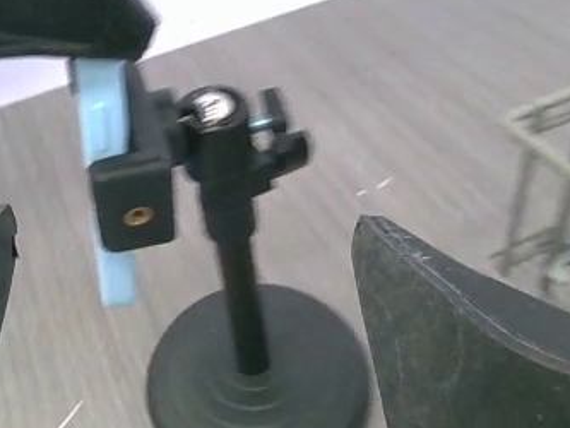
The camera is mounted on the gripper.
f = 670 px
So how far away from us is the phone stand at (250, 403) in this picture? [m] 0.326 meters
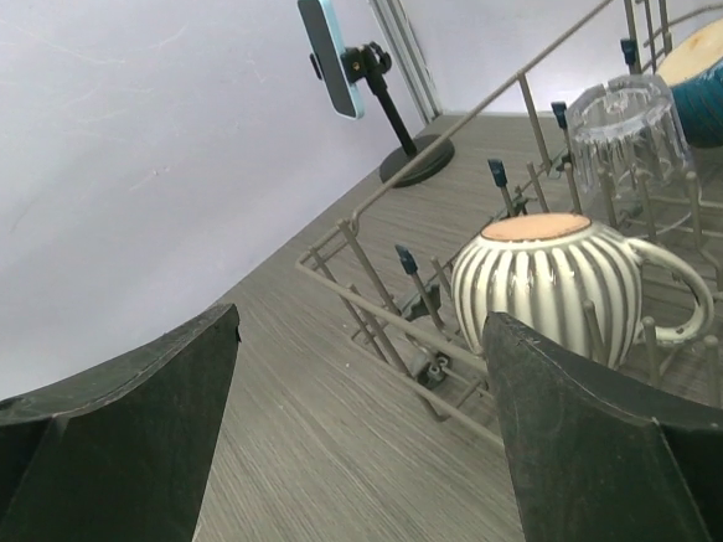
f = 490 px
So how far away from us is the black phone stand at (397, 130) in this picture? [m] 0.679 meters
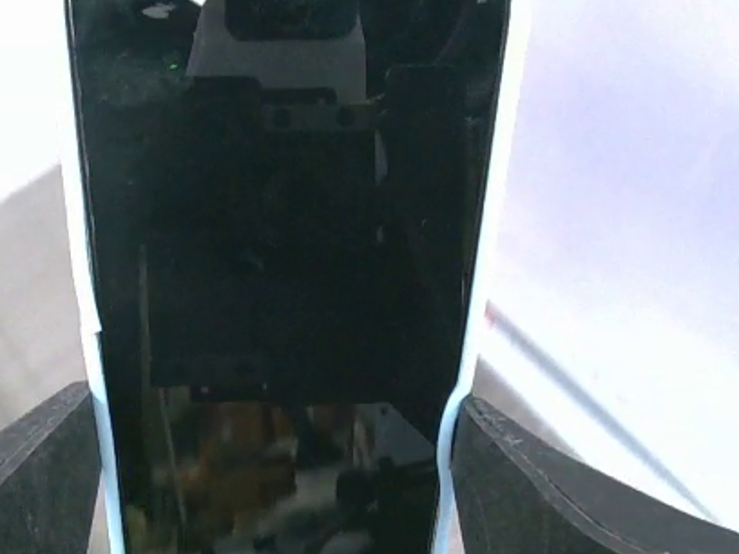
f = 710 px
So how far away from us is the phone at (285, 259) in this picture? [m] 0.127 meters
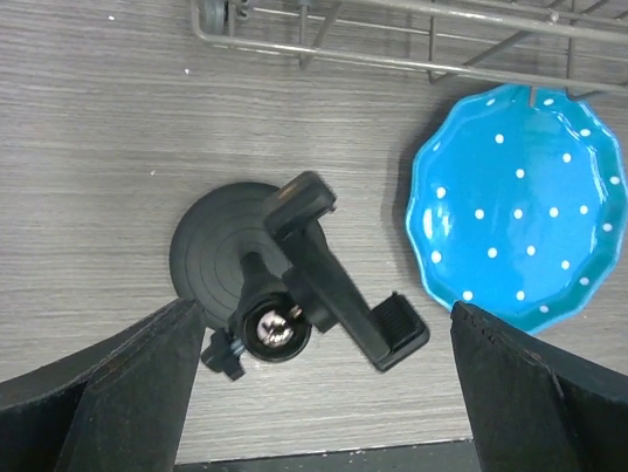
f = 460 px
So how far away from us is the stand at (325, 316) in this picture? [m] 0.158 meters
